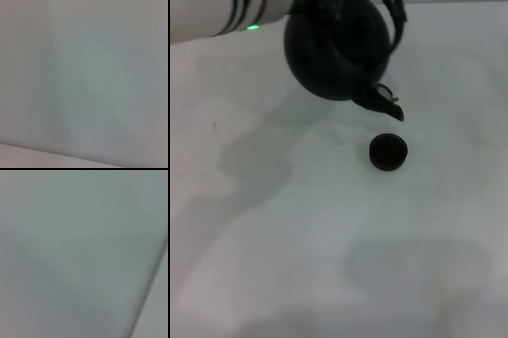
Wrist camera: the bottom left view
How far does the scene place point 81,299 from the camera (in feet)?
1.42

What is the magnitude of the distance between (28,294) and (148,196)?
0.27 meters

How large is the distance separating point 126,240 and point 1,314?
0.752 feet

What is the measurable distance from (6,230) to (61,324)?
0.451 feet

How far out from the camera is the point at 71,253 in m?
0.42

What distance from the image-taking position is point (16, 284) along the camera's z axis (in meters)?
0.36

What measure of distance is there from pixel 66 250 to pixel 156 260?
20.0cm

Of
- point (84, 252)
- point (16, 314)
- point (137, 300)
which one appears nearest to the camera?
point (16, 314)

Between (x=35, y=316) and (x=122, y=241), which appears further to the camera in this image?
(x=122, y=241)

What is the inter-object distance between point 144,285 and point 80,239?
6.28 inches

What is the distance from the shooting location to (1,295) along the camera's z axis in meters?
0.35

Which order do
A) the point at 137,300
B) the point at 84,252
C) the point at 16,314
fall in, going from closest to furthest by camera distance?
the point at 16,314 < the point at 84,252 < the point at 137,300

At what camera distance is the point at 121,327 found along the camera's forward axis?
0.49 meters

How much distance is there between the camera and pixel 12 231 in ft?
1.17

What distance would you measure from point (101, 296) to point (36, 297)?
0.369 ft

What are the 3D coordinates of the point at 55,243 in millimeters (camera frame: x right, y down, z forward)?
(-35, -12, 401)

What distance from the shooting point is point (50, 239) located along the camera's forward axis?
15.56 inches

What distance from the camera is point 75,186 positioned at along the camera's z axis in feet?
1.39

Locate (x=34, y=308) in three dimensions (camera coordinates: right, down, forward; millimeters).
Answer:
(-57, 62, 380)

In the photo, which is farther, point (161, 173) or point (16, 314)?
point (161, 173)

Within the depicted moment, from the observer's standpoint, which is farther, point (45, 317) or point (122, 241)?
point (122, 241)

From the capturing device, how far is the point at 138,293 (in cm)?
52.3

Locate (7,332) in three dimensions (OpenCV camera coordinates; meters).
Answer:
(-0.081, 0.084, 0.356)
